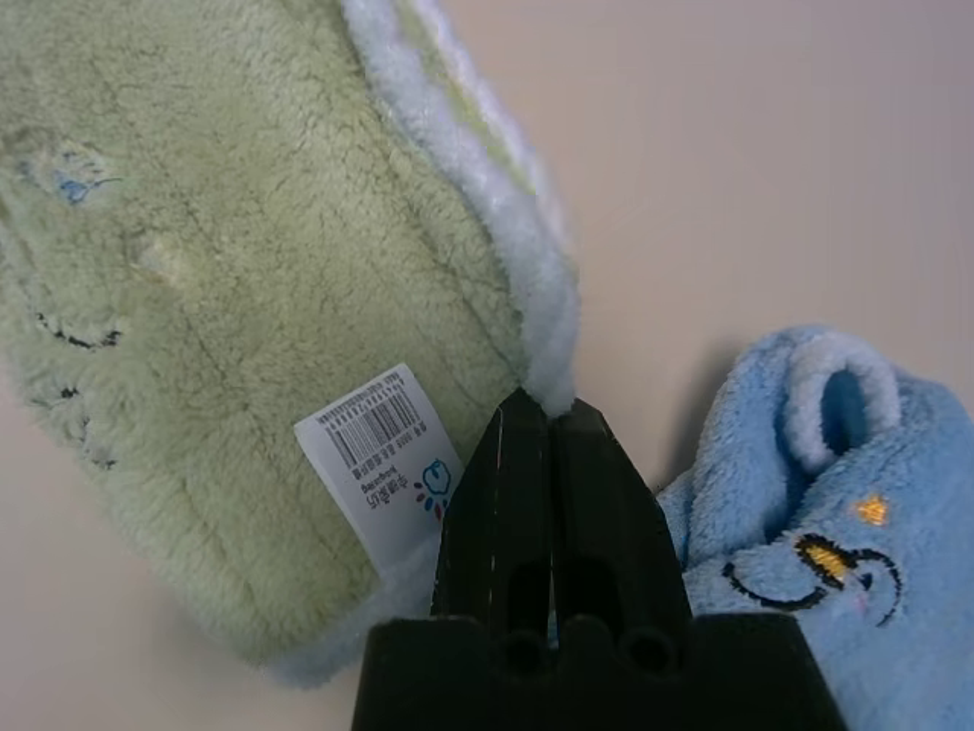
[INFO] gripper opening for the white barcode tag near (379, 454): 26 mm
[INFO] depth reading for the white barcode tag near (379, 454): 125 mm
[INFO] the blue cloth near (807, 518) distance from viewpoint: 122 mm
